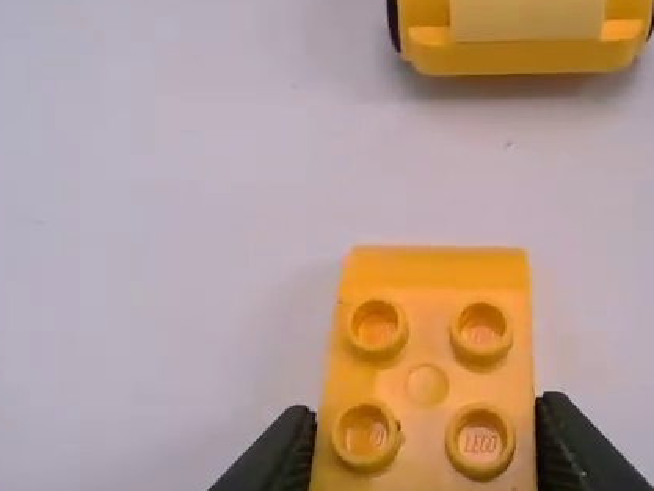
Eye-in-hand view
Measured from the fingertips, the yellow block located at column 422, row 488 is 14 mm away.
